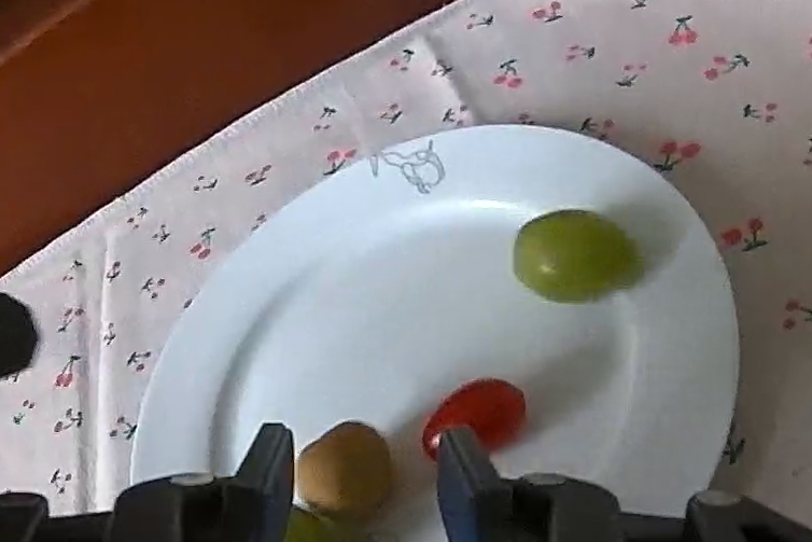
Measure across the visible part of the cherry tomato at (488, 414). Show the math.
Physical size ≈ 2.8 cm
Edge pixels: (426, 423), (526, 409)
Size in the image = sqrt((526 - 426)^2 + (423 - 409)^2) = 101 px
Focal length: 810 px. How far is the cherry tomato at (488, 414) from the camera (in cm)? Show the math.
Distance from the camera = focal length * physical size / size in the image = 810 * 2.8 / 101 = 22.5 cm
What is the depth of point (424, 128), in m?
0.333
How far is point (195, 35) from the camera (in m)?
0.364
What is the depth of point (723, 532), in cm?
7.7
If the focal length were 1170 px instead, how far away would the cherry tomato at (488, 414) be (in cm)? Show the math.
Distance from the camera = focal length * physical size / size in the image = 1170 * 2.8 / 101 = 32.4 cm
